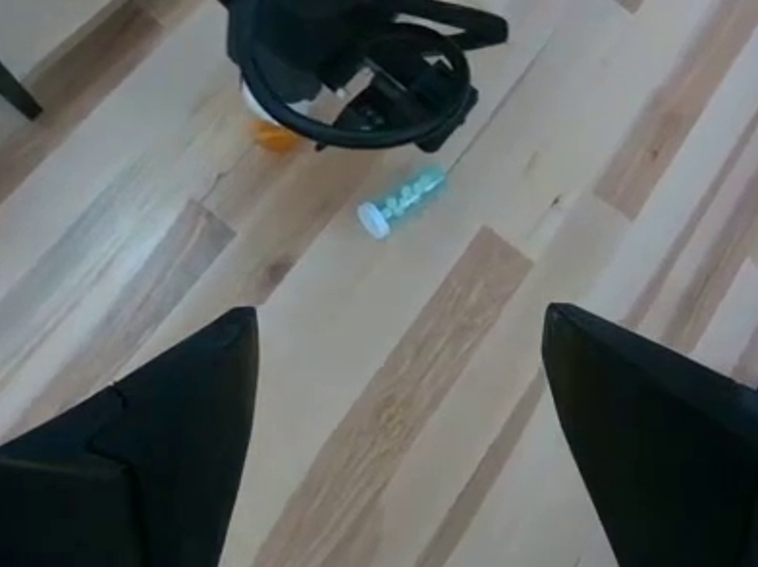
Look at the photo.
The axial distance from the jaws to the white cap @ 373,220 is 12 inches.
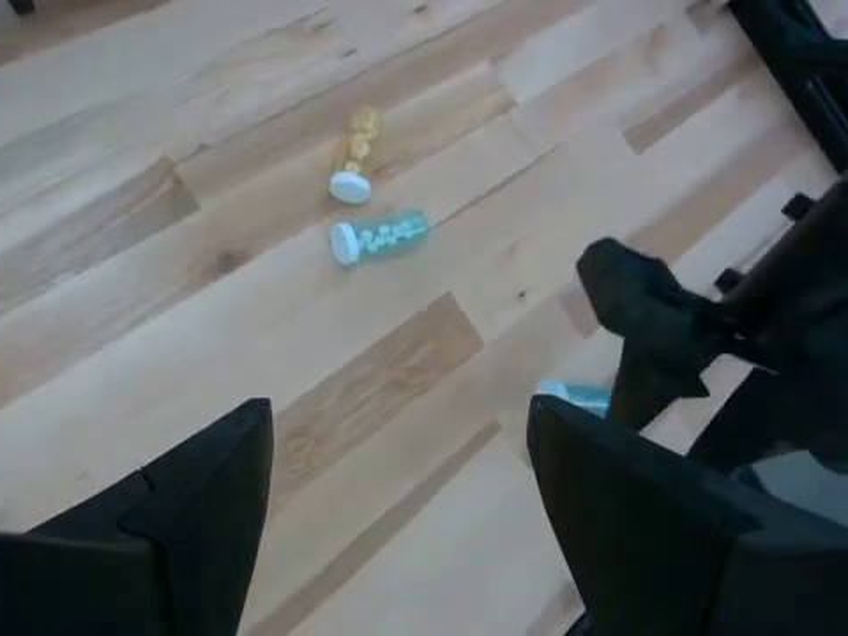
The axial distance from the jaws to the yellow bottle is 11 inches.
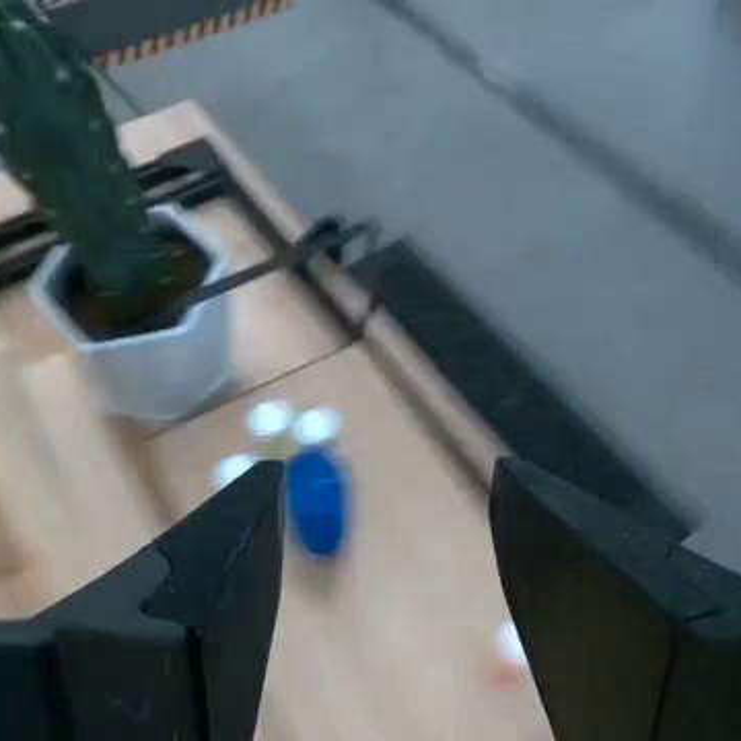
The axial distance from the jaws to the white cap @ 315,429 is 13 inches.
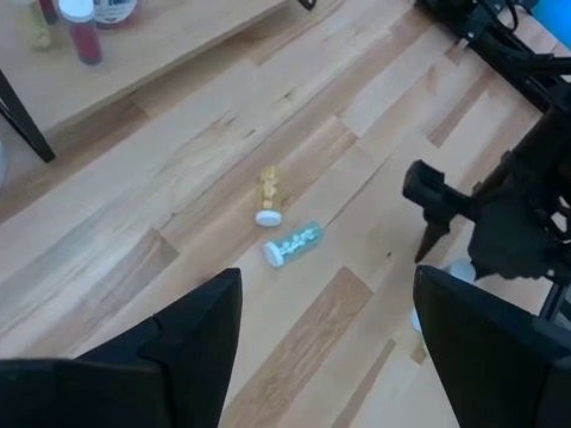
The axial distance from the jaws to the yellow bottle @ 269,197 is 12 inches.
